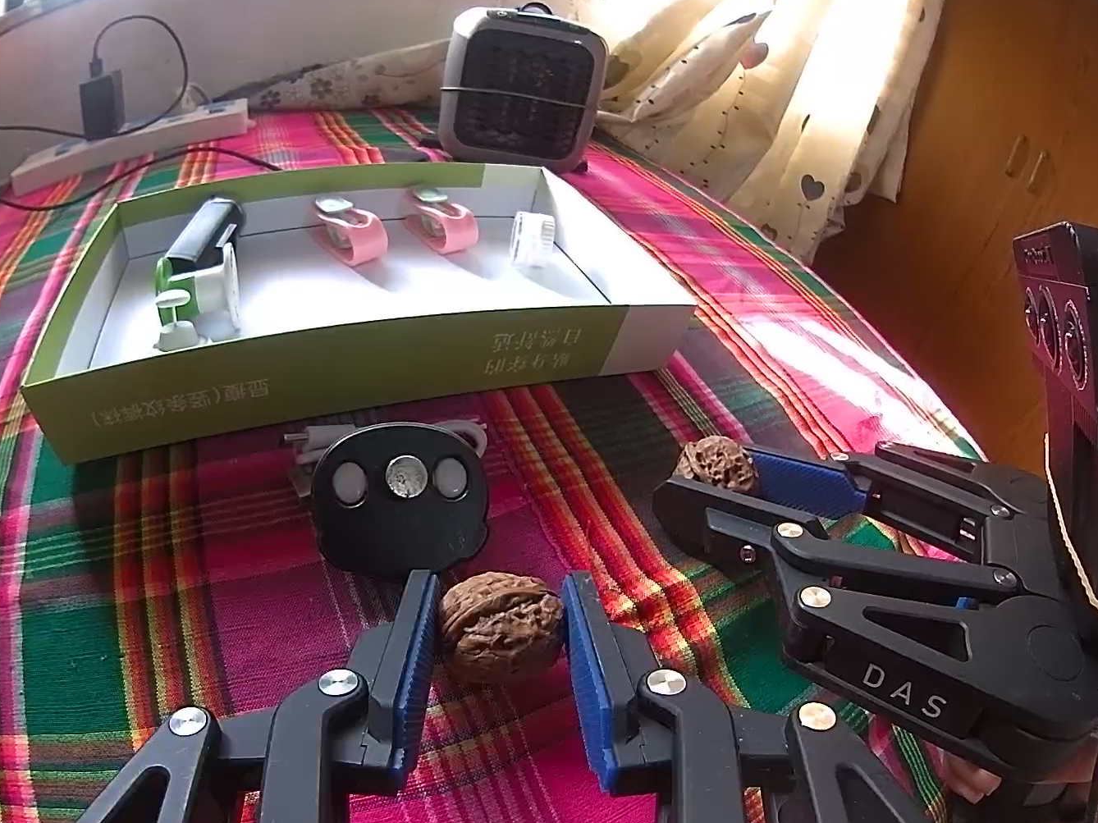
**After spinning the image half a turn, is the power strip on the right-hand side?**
Yes

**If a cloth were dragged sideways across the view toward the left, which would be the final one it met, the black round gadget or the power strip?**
The power strip

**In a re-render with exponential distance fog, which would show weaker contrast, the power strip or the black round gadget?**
The power strip

